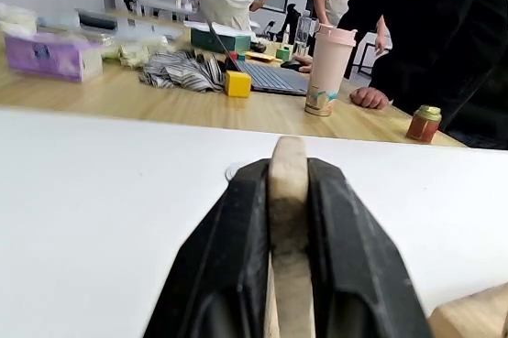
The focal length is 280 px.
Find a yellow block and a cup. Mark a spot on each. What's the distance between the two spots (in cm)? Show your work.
Yellow block: at (238, 81), depth: about 55.3 cm
Cup: at (336, 42), depth: about 52.8 cm
Offset in the image plane: about 20.2 cm
Depth offset = 55.3 - 52.8 = 2.5 cm
Straight-line distance = sqrt(offset in the image plane^2 + depth offset^2) = sqrt(20.2^2 + 2.5^2) = 20.4 cm
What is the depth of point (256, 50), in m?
1.110
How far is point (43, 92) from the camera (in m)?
0.397
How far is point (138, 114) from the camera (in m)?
0.399
